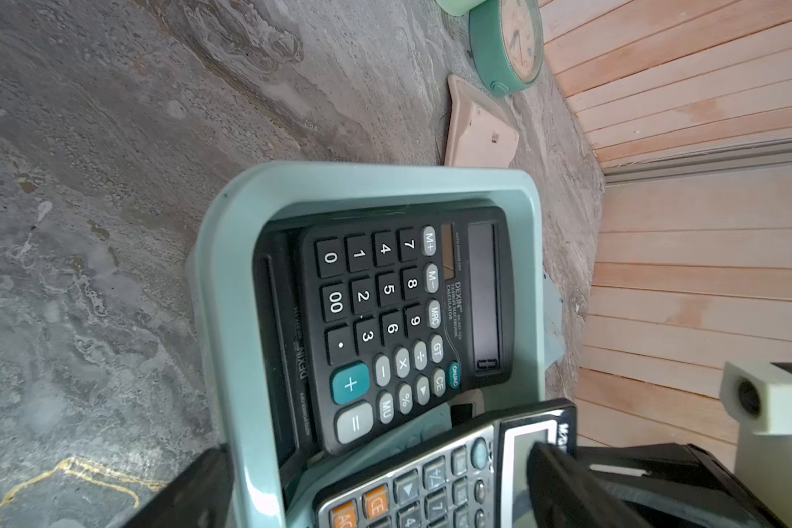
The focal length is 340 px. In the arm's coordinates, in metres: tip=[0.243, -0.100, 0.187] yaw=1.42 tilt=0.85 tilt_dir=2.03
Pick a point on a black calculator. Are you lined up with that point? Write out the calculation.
Black calculator: at (386, 299)
Going straight down, the gripper lands at: (267, 385)
Offset right in the image ≈ 0.065 m
Offset up in the image ≈ 0.030 m
Image right, in the arm's axes = (cos(yaw), sin(yaw)) = (cos(1.42), sin(1.42)) = (0.150, 0.989)
Image up, in the arm's axes = (-sin(yaw), cos(yaw)) = (-0.989, 0.150)
Move = offset right * image right + offset up * image up = 0.065 * (0.150, 0.989) + 0.030 * (-0.989, 0.150) = (-0.020, 0.069) m
New position = tip + move = (0.243, -0.100) + (-0.020, 0.069) = (0.223, -0.031) m
Distance to move = sqrt((-0.020)^2 + 0.069^2) = 0.072 m
Lined up (within 0.02 m)? 0.072 >= 0.02, so no
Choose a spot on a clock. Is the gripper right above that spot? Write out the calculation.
Clock: at (504, 19)
Going straight down, the gripper lands at: (267, 385)
Offset right in the image ≈ 0.305 m
Offset up in the image ≈ 0.306 m
Image right, in the arm's axes = (cos(yaw), sin(yaw)) = (cos(1.42), sin(1.42)) = (0.150, 0.989)
Image up, in the arm's axes = (-sin(yaw), cos(yaw)) = (-0.989, 0.150)
Move = offset right * image right + offset up * image up = 0.305 * (0.150, 0.989) + 0.306 * (-0.989, 0.150) = (-0.257, 0.348) m
New position = tip + move = (0.243, -0.100) + (-0.257, 0.348) = (-0.014, 0.248) m
Distance to move = sqrt((-0.257)^2 + 0.348^2) = 0.433 m
Lined up (within 0.02 m)? 0.433 >= 0.02, so no
